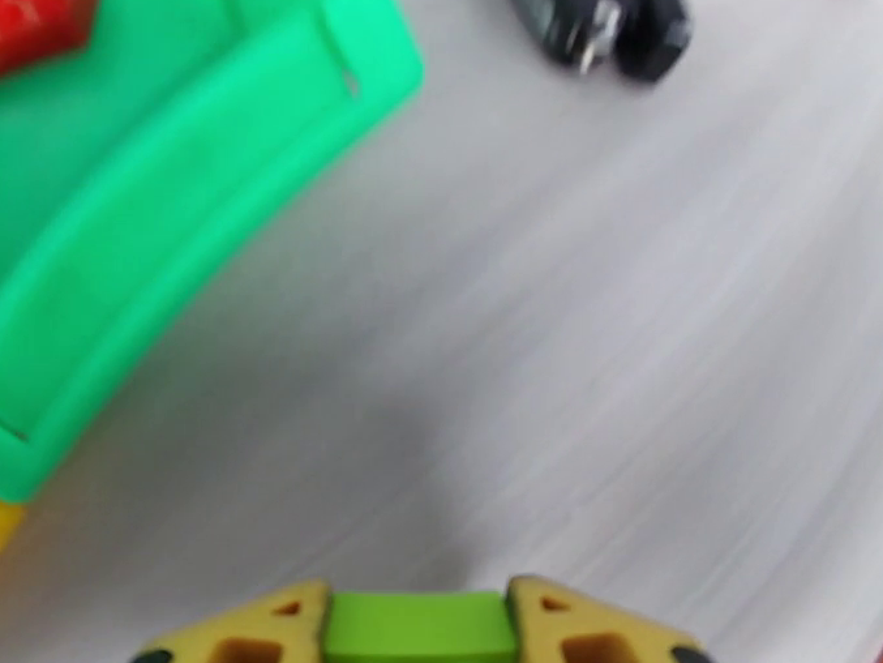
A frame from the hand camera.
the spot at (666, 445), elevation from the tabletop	0.0 cm.
